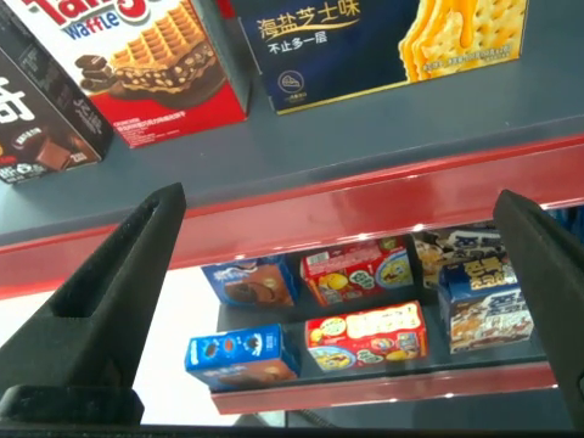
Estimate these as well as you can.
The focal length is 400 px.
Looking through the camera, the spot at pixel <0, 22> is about 22.6 centimetres away.
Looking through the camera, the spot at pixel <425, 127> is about 22.3 centimetres away.
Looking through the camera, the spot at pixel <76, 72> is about 21.9 centimetres away.
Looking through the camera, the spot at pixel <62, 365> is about 7.1 centimetres away.
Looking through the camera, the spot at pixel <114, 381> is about 8.5 centimetres away.
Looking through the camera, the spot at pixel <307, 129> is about 24.7 centimetres away.
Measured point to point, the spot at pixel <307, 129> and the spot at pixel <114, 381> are 19.1 centimetres apart.
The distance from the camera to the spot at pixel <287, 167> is 22.9 centimetres.
